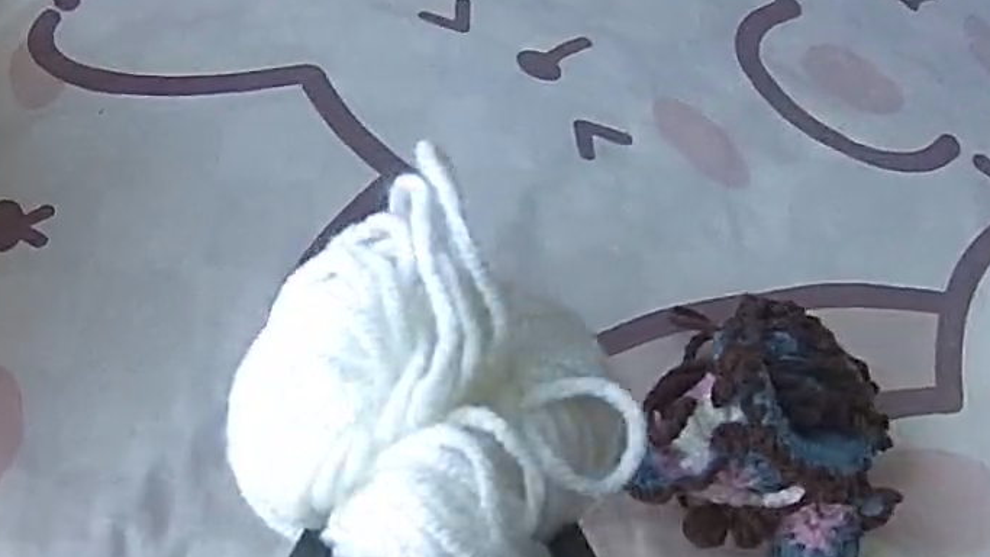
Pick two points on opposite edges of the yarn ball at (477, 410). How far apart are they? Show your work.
Real size ≈ 4.4 cm
Opposite edges: (328, 540), (580, 321)
Apparent size = √((580 − 328)² + (540 − 321)²) = 334 px
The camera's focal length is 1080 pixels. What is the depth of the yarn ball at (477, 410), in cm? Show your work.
Distance = focal length × real size / apparent size = 1080 × 4.4 / 334 = 14.2 cm
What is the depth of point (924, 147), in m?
0.442
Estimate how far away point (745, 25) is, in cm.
47.3
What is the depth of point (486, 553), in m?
0.126
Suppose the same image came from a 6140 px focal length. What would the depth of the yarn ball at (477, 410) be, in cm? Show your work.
Distance = focal length × real size / apparent size = 6140 × 4.4 / 334 = 80.9 cm
